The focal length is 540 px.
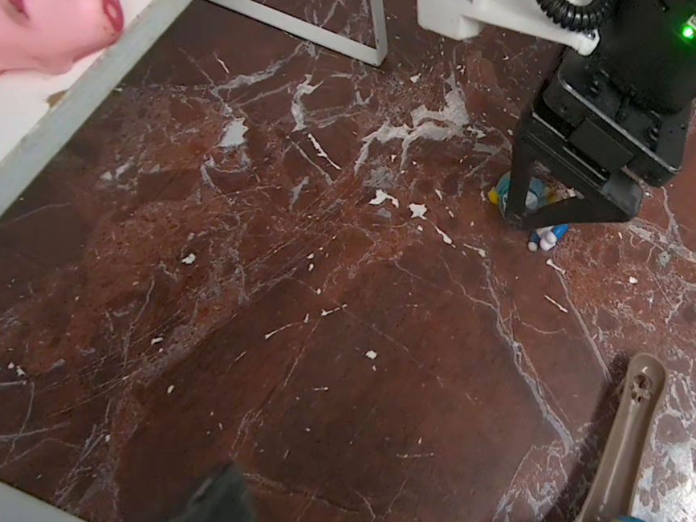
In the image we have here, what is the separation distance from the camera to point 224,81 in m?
0.384

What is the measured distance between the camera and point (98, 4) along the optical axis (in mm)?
173

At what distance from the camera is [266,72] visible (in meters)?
0.383

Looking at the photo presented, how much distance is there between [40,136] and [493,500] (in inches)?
9.11

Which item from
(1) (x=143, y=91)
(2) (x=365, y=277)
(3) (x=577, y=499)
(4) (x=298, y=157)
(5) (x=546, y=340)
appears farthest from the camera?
(1) (x=143, y=91)

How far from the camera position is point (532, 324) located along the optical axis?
0.298 meters

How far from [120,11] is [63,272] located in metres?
0.200

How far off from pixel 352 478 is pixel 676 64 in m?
0.235

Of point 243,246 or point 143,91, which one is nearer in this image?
point 243,246

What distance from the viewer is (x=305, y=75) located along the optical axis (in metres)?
0.379

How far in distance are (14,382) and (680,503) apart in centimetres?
33.6

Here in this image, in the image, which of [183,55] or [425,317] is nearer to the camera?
[425,317]

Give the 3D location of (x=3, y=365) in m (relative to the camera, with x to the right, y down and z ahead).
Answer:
(-0.159, 0.044, 0.338)

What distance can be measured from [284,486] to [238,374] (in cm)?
5.7

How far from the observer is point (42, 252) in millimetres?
358

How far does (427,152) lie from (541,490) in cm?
19.3

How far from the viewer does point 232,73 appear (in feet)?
1.265

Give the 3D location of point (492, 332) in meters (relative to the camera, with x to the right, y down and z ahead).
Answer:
(0.081, 0.038, 0.301)

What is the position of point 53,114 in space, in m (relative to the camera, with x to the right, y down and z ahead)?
(-0.079, -0.041, 0.181)

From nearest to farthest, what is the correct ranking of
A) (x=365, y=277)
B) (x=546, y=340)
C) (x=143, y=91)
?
1. (x=546, y=340)
2. (x=365, y=277)
3. (x=143, y=91)

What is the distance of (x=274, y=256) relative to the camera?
0.336m

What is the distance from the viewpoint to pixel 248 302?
1.080 ft

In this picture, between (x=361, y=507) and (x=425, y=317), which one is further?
(x=425, y=317)
